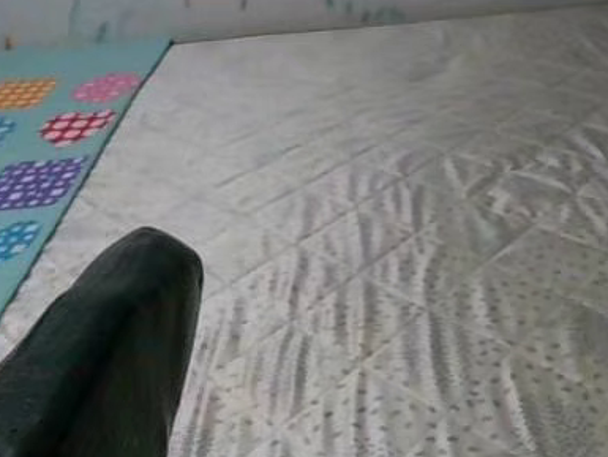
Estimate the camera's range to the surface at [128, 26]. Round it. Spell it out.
One hundred forty-six centimetres.
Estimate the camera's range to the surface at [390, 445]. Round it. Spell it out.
Fifty-two centimetres.
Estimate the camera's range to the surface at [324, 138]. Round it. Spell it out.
Ninety-nine centimetres.
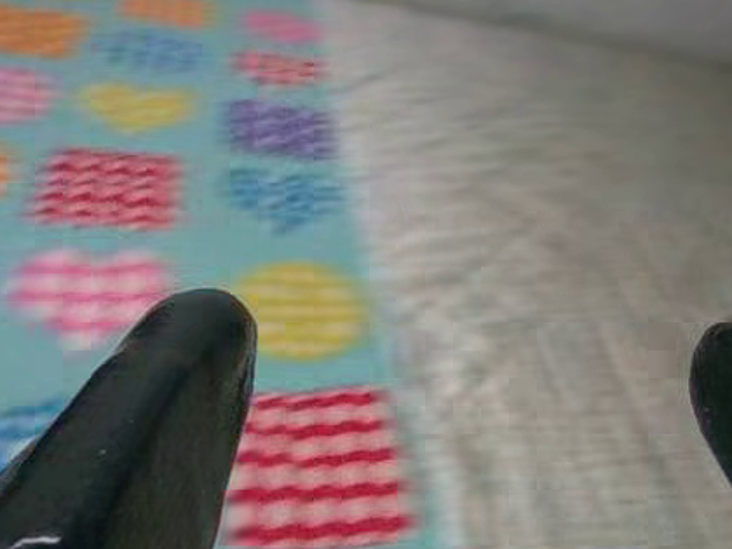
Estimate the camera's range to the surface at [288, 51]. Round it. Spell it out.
One hundred thirteen centimetres.
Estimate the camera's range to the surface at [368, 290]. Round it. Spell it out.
Seventy-two centimetres.
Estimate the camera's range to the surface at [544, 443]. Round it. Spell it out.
Sixty centimetres.
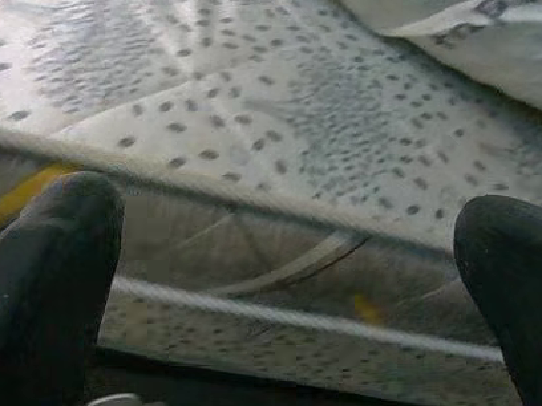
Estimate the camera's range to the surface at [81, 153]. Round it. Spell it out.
Twenty-seven centimetres.
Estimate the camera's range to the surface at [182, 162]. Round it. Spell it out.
Twenty-nine centimetres.
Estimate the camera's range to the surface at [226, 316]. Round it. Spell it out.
Thirty-four centimetres.
